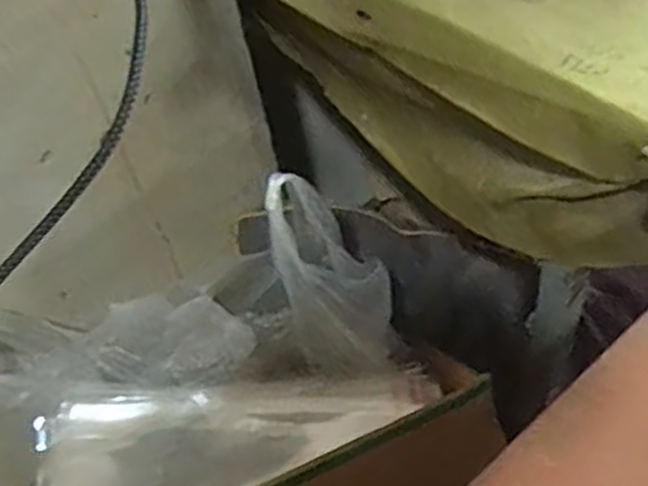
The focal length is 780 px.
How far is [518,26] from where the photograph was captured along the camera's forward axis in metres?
0.54

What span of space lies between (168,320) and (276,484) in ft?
0.62

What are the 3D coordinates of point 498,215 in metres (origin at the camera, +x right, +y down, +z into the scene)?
(0.139, -0.022, 0.612)

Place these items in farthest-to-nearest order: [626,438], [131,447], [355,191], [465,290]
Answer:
[355,191] → [465,290] → [131,447] → [626,438]

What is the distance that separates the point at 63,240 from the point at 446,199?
1.133ft

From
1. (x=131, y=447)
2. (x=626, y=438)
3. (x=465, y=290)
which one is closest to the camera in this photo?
(x=626, y=438)

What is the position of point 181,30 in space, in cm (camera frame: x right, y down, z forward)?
(-12.9, -19.3, 73.2)

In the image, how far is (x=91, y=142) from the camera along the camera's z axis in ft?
2.31

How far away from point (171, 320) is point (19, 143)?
0.20m

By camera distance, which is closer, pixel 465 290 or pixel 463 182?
pixel 463 182

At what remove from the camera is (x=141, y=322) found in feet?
2.35

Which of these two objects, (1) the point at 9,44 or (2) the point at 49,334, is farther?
(2) the point at 49,334

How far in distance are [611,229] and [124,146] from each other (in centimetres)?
45.1

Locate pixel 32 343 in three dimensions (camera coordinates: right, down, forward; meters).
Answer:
(-0.271, 0.095, 0.747)

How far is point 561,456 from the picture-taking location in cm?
35.6

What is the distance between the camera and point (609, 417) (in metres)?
0.36

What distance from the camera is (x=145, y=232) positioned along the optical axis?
0.82 metres

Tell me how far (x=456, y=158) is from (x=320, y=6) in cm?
17.5

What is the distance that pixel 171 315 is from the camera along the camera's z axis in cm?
70.9

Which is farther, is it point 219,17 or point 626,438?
point 219,17

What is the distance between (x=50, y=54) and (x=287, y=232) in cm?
24.7

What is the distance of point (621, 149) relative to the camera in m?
0.46

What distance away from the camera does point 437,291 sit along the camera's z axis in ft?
3.01
